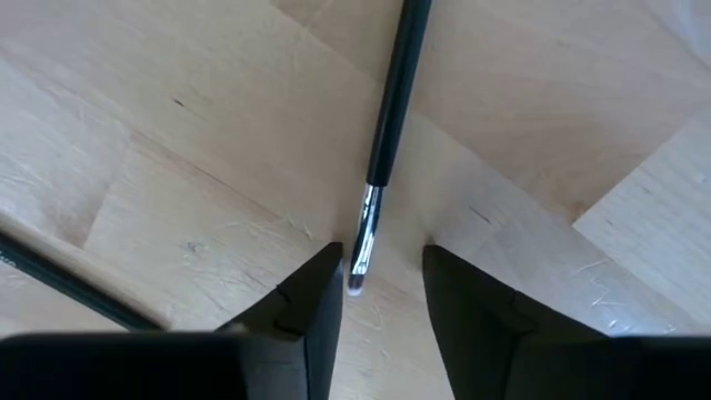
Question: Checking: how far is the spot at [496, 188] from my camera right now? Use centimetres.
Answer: 10.0 centimetres

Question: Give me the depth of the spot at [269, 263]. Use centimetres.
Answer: 11.3 centimetres

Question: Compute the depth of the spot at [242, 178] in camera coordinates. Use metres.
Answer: 0.101 metres

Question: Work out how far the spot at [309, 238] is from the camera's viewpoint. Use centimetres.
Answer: 10.9 centimetres

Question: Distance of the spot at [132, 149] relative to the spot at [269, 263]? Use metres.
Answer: 0.051 metres

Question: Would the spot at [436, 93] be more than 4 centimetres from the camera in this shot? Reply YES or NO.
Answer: YES

